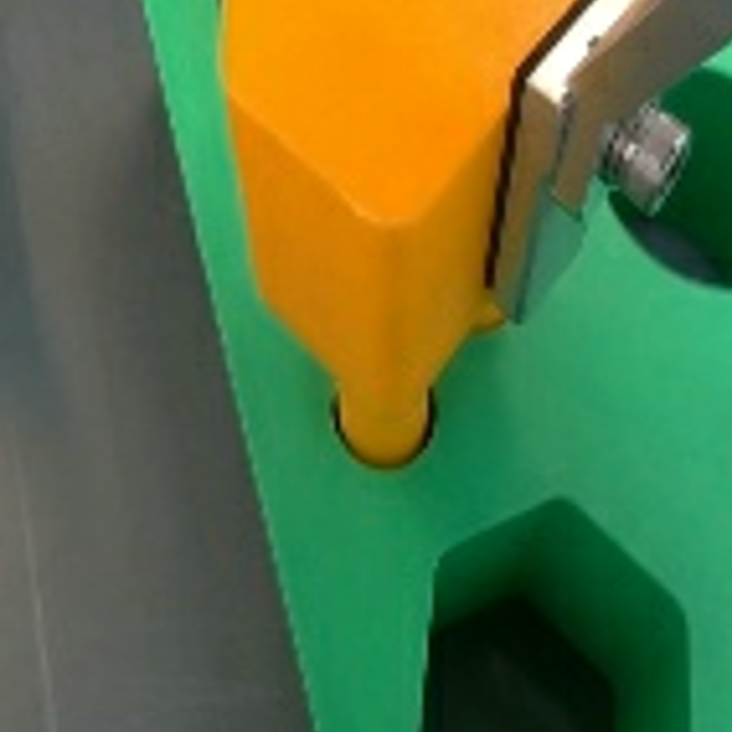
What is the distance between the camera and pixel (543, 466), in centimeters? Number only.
16.6
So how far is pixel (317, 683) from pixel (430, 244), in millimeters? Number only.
72
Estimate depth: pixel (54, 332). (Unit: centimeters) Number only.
23.3
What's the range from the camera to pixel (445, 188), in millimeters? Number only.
102
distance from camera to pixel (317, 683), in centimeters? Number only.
14.9
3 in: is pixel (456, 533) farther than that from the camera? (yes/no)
Yes
